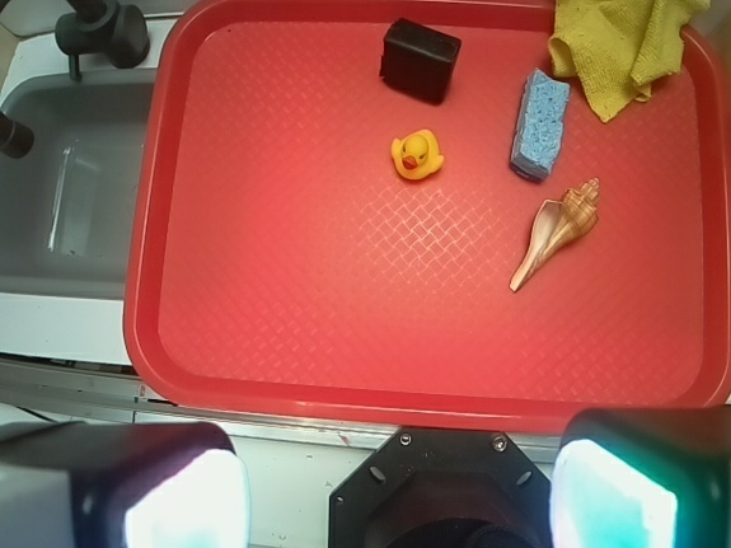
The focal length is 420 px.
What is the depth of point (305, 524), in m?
0.284
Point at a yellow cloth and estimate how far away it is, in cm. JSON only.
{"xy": [622, 38], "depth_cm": 26.9}
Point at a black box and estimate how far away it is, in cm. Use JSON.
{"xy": [420, 61], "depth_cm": 26.4}
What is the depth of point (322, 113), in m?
0.303
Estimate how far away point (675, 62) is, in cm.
26.6
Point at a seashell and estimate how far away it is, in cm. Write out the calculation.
Pixel: (561, 230)
Edges: (536, 213), (564, 246)
Size in the image = sqrt((564 - 536)^2 + (246 - 213)^2) = 43 px
Physical size ≈ 2.8 cm
Depth = focal length * physical size / size in the image = 420 * 2.8 / 43 = 27.3 cm
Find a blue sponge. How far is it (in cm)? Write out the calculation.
Pixel: (539, 122)
Edges: (530, 179), (549, 78)
Size in the image = sqrt((549 - 530)^2 + (179 - 78)^2) = 103 px
Physical size ≈ 7.1 cm
Depth = focal length * physical size / size in the image = 420 * 7.1 / 103 = 29.0 cm
